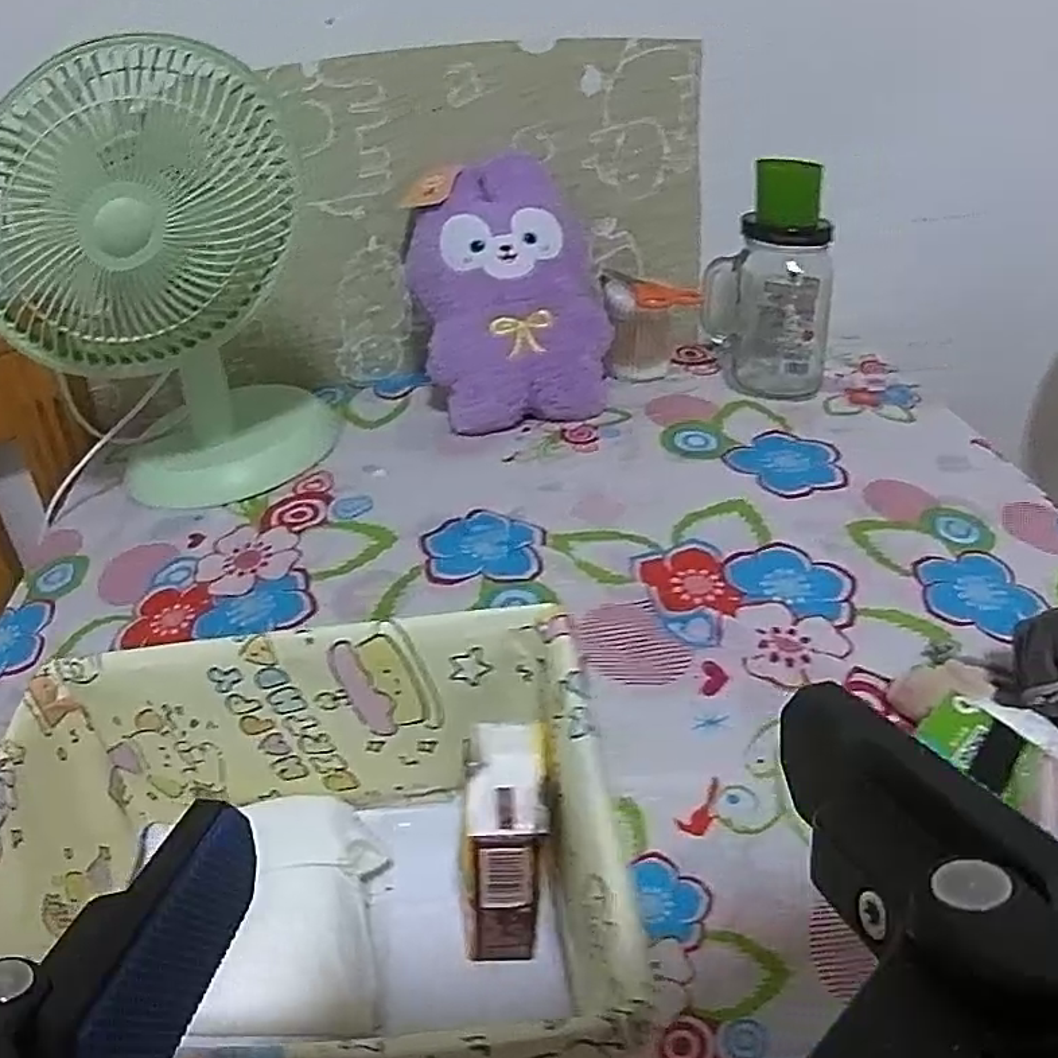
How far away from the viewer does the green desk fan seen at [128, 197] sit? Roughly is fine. 38 centimeters
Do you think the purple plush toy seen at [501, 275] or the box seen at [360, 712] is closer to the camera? the box
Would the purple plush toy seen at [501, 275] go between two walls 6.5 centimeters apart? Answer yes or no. no
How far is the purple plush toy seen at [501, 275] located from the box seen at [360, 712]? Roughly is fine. 39 centimeters
